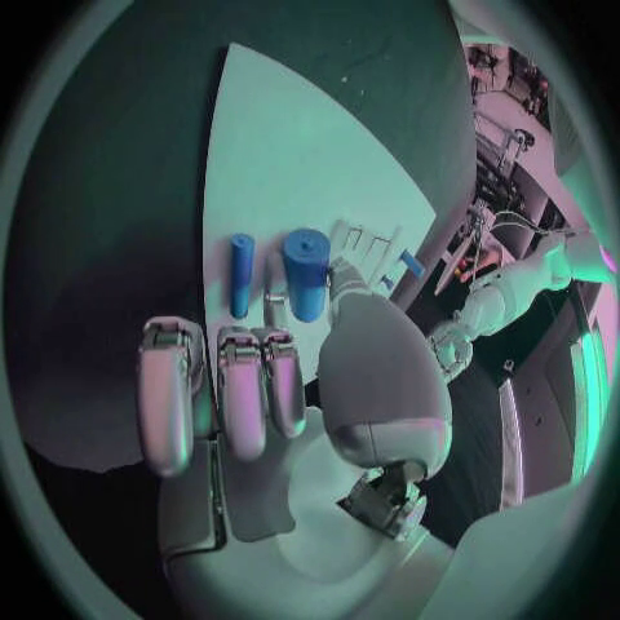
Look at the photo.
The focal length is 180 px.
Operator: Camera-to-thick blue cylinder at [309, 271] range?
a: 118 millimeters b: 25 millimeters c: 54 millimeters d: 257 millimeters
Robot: a
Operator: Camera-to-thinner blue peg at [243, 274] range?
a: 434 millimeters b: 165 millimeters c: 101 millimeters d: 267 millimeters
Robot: c
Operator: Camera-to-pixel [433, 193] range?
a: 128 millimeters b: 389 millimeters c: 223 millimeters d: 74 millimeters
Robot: c
